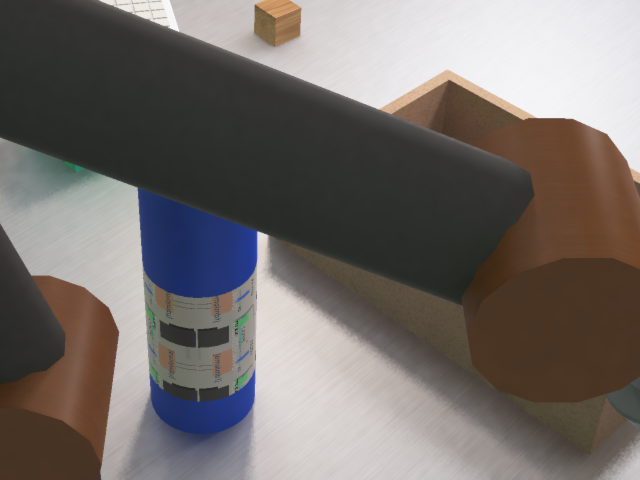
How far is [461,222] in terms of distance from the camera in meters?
0.63

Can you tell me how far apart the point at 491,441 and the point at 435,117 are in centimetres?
41.1

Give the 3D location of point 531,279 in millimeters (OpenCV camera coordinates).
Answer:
(101, 19, 610)

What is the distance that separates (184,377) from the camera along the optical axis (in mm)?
1005

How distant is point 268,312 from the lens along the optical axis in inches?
45.61

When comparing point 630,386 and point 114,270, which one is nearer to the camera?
point 630,386

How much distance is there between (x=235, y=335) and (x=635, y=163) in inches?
22.20

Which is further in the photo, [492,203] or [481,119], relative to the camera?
[481,119]

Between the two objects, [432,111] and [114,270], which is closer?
[114,270]

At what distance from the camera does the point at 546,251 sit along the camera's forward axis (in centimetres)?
60.9

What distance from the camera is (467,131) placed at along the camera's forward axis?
133.9cm

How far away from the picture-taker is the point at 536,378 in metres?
0.66

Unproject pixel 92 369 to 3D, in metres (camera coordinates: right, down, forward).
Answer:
(-0.141, 0.080, 0.791)

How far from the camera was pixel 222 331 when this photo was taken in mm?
975

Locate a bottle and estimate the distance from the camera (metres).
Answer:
(198,314), 0.957 metres

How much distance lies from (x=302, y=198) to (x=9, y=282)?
0.678ft

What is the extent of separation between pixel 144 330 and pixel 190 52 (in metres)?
0.56

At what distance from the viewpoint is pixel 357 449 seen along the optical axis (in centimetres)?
104.3
